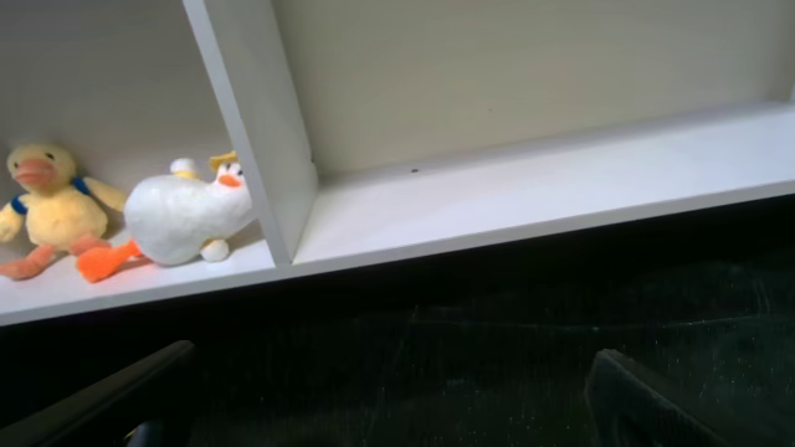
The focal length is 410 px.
How much more must the gripper move forward for its fingers to be level with the white divider @ (255, 124)? Round it.
9 inches
In this wrist-cam shot, is the white divider @ (255, 124) on the left or the right side of the fingers?
Left
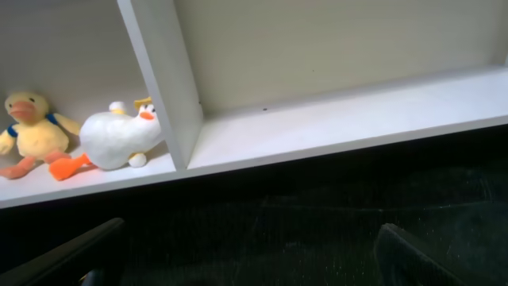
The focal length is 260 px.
How much more must the gripper move forward for its fingers to be level with the white plush goose? Round it.
8 inches
In this wrist-cam shot, is the yellow plush duck on the left or the right side of the fingers?
Left
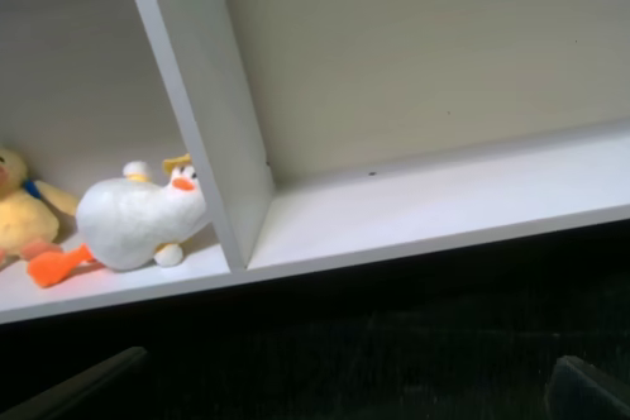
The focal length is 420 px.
How much more must the gripper move forward for its fingers to be level with the white divider? Round it.
9 inches
In this wrist-cam shot, is the white divider on the left or the right side of the fingers?
Left
